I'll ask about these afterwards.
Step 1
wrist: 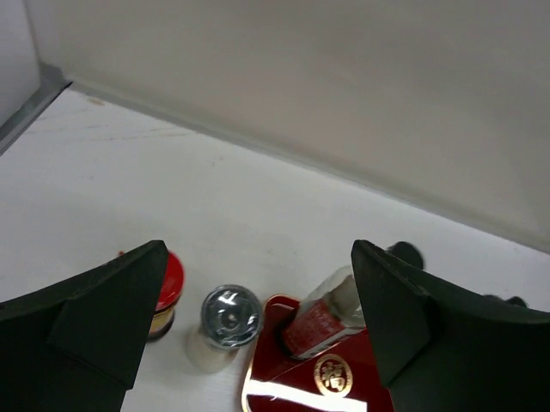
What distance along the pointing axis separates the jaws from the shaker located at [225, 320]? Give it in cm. 3.8
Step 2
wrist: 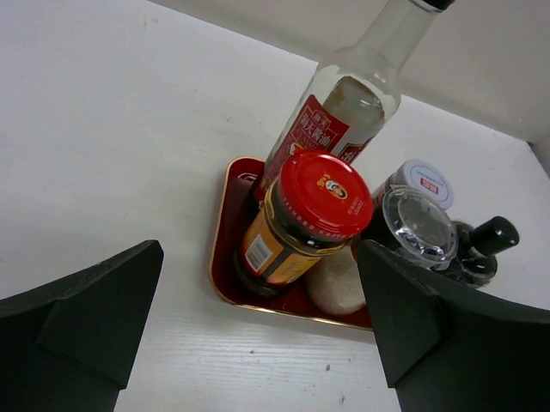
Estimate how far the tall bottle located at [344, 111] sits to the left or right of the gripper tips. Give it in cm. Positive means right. +5.4
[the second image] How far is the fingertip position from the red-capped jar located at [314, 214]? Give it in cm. 5.5
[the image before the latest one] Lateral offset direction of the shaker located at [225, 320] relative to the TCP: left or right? left
